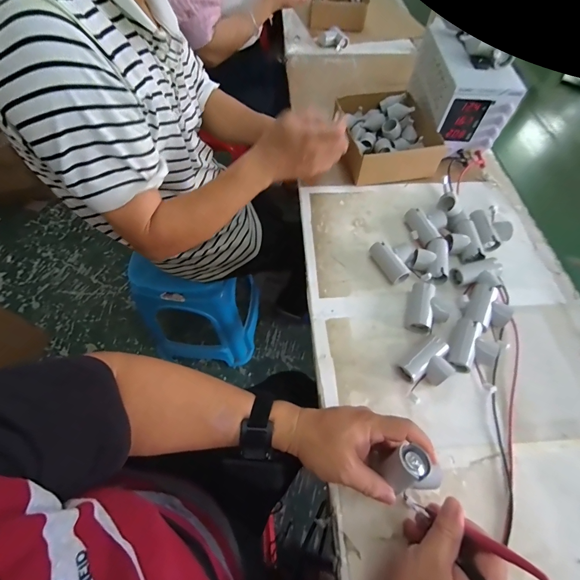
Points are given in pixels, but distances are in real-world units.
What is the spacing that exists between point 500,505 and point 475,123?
0.636 m

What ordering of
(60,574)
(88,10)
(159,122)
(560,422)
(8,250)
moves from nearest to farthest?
(60,574) → (88,10) → (560,422) → (159,122) → (8,250)

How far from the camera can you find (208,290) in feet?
2.778

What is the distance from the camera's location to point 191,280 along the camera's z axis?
0.805 m

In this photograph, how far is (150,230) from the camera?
48.7cm

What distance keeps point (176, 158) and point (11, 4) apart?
0.246 meters

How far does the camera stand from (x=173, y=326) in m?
1.207

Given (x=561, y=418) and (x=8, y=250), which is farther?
(x=8, y=250)

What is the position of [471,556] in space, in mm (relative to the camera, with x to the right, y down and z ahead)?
(167, 244, 284)

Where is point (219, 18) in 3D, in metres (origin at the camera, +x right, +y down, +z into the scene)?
(-0.192, -0.741, 0.845)

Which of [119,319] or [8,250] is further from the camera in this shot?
[8,250]

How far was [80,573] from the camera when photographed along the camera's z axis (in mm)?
172

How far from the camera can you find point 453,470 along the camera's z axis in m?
0.381

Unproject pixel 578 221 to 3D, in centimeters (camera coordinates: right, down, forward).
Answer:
(99.9, -23.6, 107.1)

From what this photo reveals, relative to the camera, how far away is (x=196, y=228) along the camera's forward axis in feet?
1.625

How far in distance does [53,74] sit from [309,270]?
0.400 meters

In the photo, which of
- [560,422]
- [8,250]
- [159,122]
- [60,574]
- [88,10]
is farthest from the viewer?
[8,250]

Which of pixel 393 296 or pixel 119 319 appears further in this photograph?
pixel 119 319

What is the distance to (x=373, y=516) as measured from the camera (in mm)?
351

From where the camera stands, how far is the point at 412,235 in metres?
0.557

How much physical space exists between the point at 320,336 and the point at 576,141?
4.092 ft

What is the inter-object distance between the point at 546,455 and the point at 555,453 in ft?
0.048

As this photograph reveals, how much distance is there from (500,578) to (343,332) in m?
0.291
